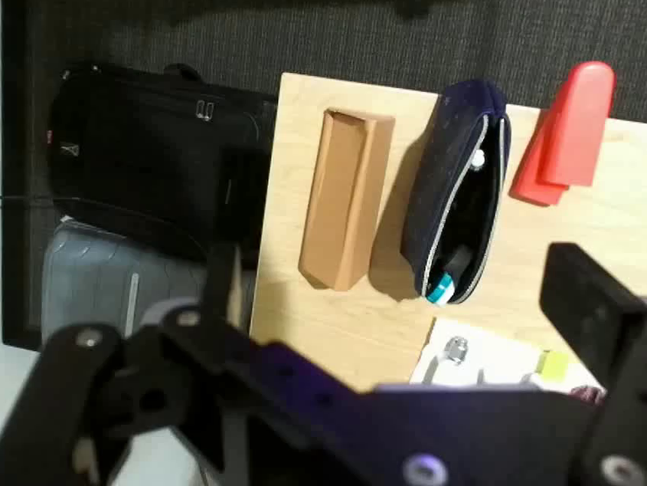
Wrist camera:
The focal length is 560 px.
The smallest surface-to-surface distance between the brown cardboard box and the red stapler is 12.0 cm.
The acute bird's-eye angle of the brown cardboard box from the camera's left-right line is 81°.
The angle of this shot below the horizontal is 72°.
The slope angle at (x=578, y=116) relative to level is 1°.
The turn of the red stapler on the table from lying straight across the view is 74°.
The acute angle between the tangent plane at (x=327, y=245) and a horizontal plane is 39°.
